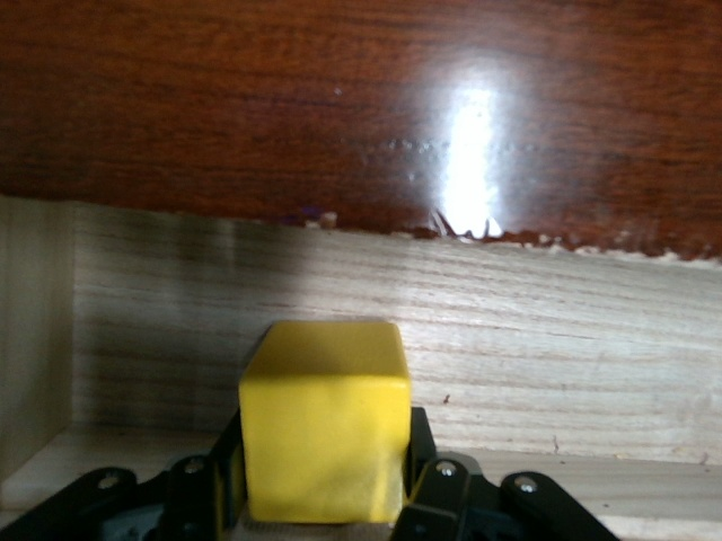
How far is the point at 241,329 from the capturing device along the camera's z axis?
171 mm

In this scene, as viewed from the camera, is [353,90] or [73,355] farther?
[73,355]

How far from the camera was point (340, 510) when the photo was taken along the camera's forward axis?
130 mm

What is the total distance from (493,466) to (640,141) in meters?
0.140

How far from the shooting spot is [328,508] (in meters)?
0.129

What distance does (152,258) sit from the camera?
0.539ft

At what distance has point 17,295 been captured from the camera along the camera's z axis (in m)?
0.137

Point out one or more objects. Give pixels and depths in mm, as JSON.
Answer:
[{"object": "block", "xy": [325, 423], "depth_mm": 124}]

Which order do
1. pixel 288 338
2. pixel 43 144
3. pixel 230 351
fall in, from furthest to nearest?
pixel 230 351, pixel 288 338, pixel 43 144

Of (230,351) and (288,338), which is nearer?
(288,338)

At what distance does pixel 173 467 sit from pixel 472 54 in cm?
12.0

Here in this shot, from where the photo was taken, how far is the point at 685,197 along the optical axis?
0.087 meters

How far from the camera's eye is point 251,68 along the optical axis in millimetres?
79

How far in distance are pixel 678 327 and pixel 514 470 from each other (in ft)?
0.305

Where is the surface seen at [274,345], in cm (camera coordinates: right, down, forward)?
(-3.0, 2.4, 14.6)

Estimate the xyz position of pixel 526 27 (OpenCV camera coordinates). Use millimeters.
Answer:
(30, -46, 81)

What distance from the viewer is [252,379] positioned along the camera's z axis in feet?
0.399

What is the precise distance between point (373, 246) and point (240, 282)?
0.053 metres
